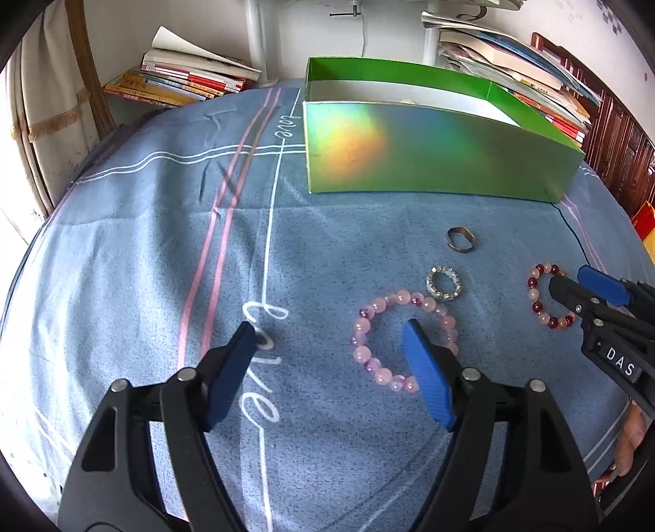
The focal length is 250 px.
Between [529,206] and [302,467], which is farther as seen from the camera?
[529,206]

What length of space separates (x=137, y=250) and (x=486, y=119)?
10.81 inches

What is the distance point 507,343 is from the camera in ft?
0.372

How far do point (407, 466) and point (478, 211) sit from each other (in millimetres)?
185

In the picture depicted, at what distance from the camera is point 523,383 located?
0.318 feet

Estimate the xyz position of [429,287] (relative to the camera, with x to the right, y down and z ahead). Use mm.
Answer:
(59, 16, 136)

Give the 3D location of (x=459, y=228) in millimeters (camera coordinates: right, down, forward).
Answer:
(94, -23, 161)

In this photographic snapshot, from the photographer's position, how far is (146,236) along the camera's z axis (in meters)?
0.163

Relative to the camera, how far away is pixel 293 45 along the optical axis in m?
0.392

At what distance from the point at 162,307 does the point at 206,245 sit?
0.173 ft

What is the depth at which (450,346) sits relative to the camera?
115 mm

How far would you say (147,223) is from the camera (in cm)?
17.0

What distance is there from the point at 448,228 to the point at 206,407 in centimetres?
17.5

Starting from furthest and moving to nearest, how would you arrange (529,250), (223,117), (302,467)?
(223,117) → (529,250) → (302,467)

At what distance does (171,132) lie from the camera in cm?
28.4

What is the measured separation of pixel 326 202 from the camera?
18.1 centimetres

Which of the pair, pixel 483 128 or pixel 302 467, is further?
pixel 483 128

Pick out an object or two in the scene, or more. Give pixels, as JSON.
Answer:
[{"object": "pink bracelet", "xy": [403, 339]}]
